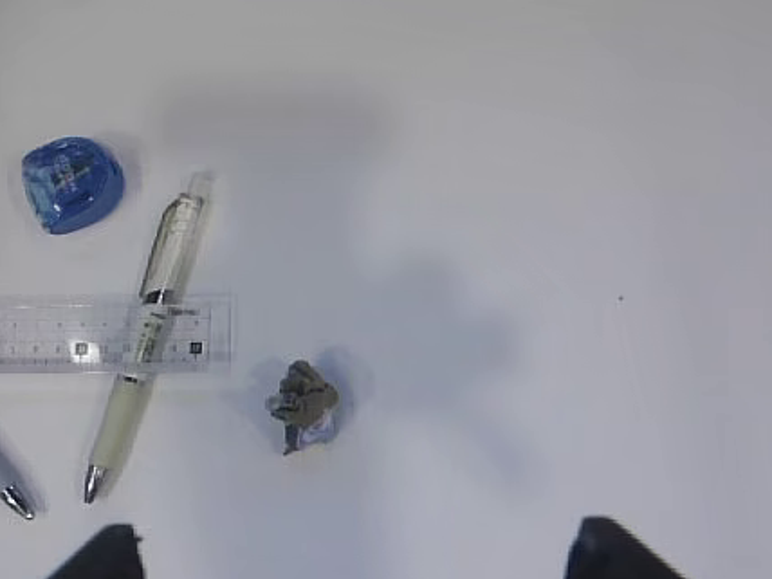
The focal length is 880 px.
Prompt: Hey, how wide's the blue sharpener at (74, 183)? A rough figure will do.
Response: Width-wise, the blue sharpener at (74, 183) comes in at 4 centimeters.

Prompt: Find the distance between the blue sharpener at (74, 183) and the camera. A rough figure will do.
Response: By my estimate, the blue sharpener at (74, 183) is 38 centimeters from the camera.

